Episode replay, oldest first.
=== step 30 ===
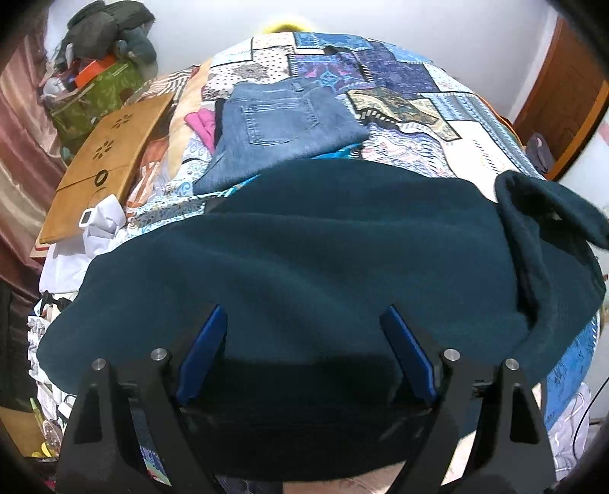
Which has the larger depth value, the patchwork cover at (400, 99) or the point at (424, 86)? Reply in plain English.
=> I think the point at (424, 86).
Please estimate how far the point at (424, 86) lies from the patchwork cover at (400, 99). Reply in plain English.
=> I'd say 0.201 meters.
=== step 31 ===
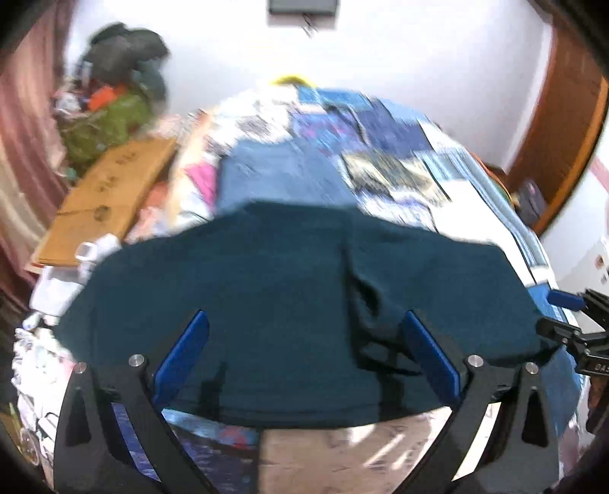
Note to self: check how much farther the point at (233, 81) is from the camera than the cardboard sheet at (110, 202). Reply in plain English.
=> Around 0.745 meters deeper.
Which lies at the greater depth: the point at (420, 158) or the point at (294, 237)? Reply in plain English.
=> That's the point at (420, 158).
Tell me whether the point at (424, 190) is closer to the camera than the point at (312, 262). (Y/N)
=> N
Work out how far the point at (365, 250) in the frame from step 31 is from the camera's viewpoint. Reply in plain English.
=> Somewhere near 0.212 meters.
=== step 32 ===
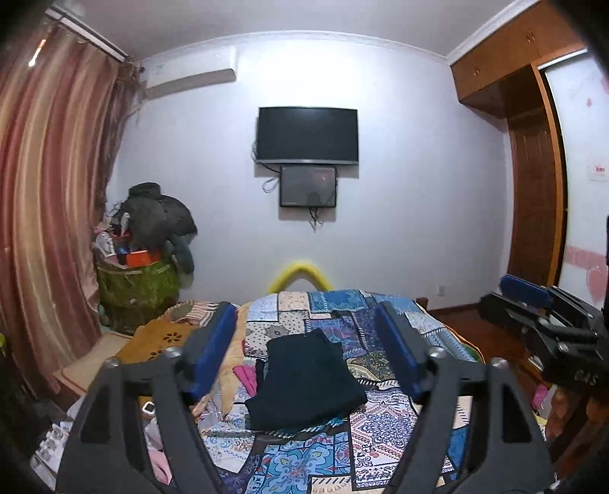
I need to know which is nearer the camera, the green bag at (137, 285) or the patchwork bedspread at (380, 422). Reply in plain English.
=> the patchwork bedspread
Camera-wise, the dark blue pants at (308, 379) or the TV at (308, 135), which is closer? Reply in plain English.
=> I'd say the dark blue pants.
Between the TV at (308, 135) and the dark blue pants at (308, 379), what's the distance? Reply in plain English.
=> Around 1.443 meters, point to point.
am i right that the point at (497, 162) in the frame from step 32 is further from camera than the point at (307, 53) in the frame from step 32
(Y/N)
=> Y
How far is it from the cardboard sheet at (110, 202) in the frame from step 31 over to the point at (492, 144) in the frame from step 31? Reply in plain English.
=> Roughly 2.532 meters in a straight line.
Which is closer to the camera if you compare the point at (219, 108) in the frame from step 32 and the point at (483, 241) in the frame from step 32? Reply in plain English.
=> The point at (219, 108) in the frame from step 32 is closest.
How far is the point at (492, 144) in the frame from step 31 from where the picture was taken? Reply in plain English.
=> 1.466 meters or so.
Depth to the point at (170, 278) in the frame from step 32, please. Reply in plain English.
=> About 1.508 meters from the camera.
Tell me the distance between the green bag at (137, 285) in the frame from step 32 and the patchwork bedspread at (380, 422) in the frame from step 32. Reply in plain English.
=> I get 1.513 meters.
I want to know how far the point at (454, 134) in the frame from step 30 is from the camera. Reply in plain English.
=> Looks like 0.360 meters.
